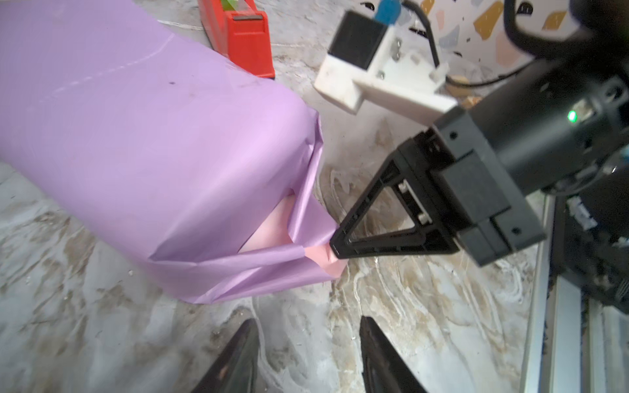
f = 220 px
Pixel (286, 51) has a depth from the camera of 13 inches.
In camera coordinates, the red tape dispenser at (245, 41) has a depth of 10 inches.
Looking through the camera, pixel (267, 280) is about 6 inches away.
The scene depth at pixel (560, 149) is 4 inches.
Out of pixel (141, 284) and pixel (221, 116), closest to the camera is pixel (221, 116).
Pixel (162, 356) lies at roughly 5 inches from the camera.
From the lens, pixel (452, 248) is about 5 inches away.
Measured point to point, pixel (162, 356) and the red tape dispenser at (245, 41) are 11 inches apart.
